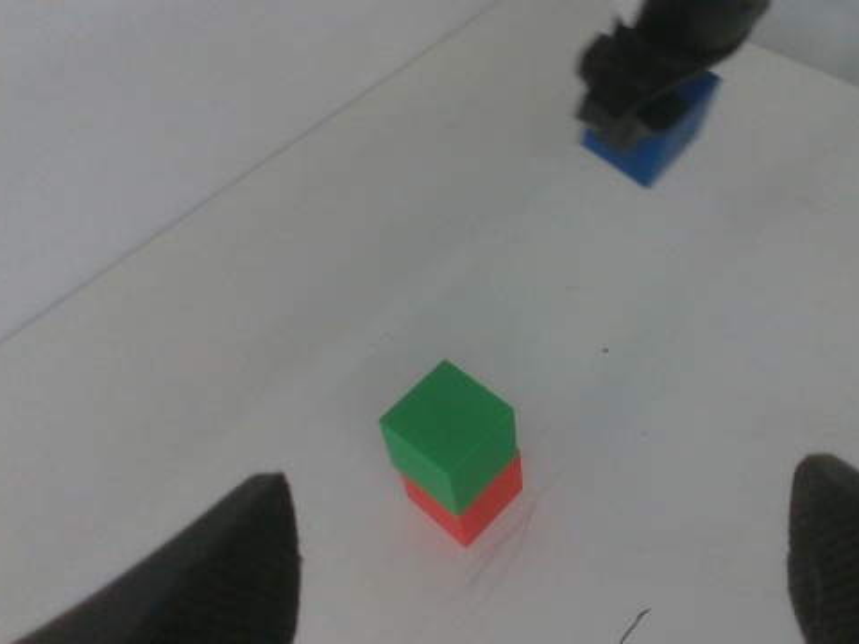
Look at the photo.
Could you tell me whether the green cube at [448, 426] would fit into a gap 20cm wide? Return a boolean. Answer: true
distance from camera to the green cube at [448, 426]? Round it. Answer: 41cm
